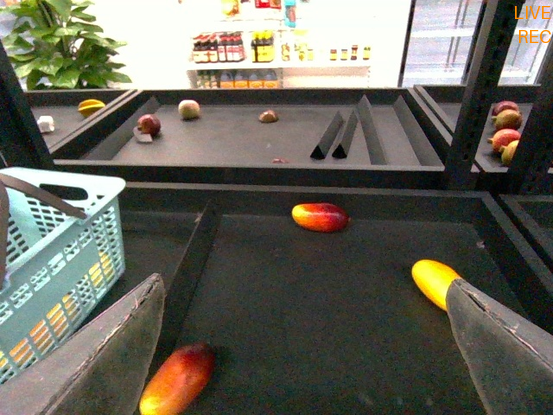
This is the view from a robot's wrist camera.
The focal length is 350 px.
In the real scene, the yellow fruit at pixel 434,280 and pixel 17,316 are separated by 61 centimeters, point to point.
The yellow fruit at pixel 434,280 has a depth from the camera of 59 centimeters.
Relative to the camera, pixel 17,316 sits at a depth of 41 centimeters.
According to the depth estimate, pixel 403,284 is 63 centimeters from the camera.
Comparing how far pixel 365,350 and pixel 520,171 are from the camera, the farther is pixel 520,171.
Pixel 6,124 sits 80 centimeters from the camera.
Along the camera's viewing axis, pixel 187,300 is 61 centimeters out.
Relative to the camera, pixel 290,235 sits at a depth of 77 centimeters.
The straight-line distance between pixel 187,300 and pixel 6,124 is 62 centimeters.
